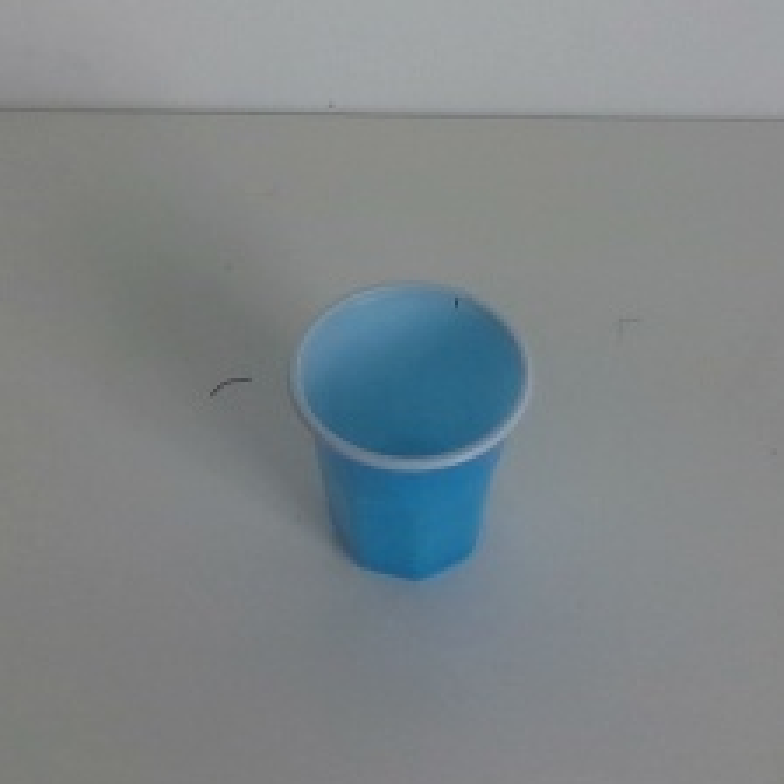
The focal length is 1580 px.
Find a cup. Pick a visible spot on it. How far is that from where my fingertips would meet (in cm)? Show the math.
Where the fingertips would meet: at (436, 672), depth ≈ 11.9 cm
Cup: at (411, 379), depth ≈ 50.7 cm
Ahead = object depth - fingertip depth = 50.7 - 11.9 = 38.8 cm
Right of the fingertips ≈ 0.5 cm
Down from the fingertips ≈ 0.7 cm
Distance = √(ahead² + right² + down²) = √(38.8² + 0.5² + 0.7²) = 38.8 cm
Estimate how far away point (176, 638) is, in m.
0.492
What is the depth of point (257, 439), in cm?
54.9
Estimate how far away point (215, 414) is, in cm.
55.8
